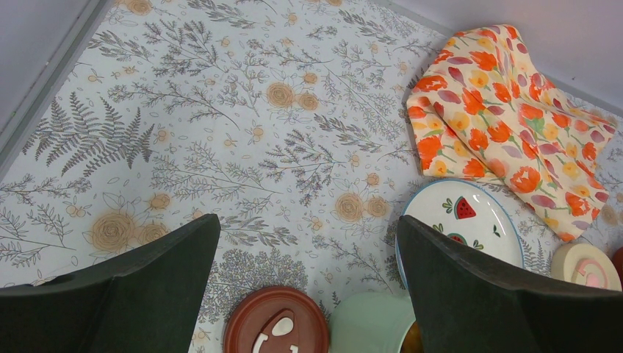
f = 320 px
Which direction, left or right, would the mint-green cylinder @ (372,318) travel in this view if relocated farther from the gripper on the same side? right
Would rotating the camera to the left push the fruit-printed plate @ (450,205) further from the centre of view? yes
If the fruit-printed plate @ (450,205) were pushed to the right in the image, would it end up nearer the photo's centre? no
